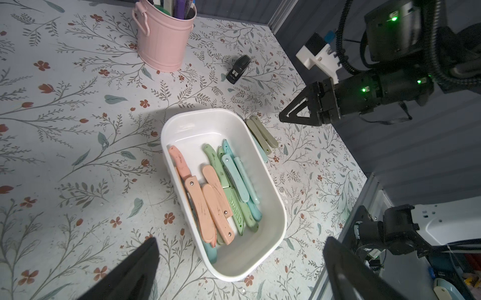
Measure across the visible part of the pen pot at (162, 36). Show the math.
True size: about 10.7 cm
Edge pixels: (158, 70), (164, 13)
Size in the image = sqrt((164 - 158)^2 + (70 - 13)^2) = 57 px
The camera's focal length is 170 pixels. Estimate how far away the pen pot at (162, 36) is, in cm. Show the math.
Distance = focal length * true size / size in the image = 170 * 10.7 / 57 = 31.9 cm
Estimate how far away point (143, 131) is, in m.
0.295
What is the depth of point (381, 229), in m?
0.425
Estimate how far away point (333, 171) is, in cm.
54.4
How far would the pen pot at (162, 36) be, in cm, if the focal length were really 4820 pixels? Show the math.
Distance = focal length * true size / size in the image = 4820 * 10.7 / 57 = 904.8 cm
